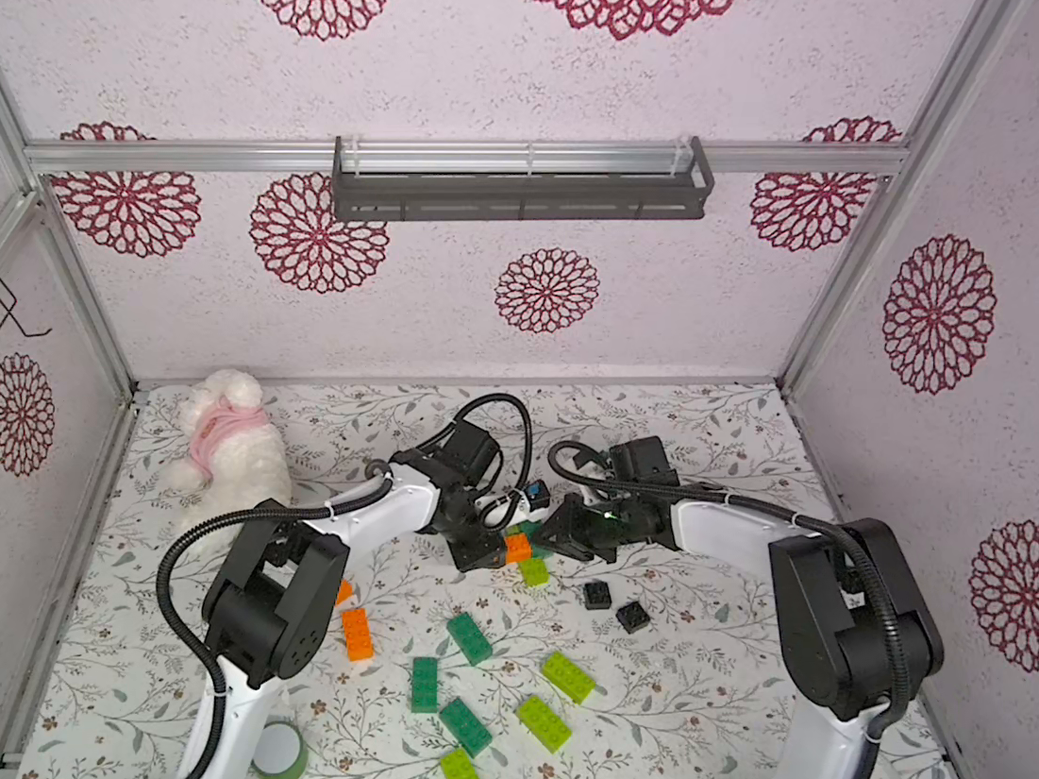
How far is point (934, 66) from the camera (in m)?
0.870
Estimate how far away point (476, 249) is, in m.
1.088
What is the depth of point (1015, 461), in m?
0.818
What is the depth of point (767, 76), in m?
0.884
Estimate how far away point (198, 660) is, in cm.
58.1
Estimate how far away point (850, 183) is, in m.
1.000
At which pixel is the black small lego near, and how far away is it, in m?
(633, 618), 0.941 m
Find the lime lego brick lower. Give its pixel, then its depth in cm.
(547, 725), 84.9 cm
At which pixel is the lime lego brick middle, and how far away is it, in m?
(562, 673), 0.893 m
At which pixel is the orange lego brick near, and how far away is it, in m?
(360, 647), 0.916 m
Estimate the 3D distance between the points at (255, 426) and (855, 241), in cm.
93.9
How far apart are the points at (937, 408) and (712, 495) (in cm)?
45.5
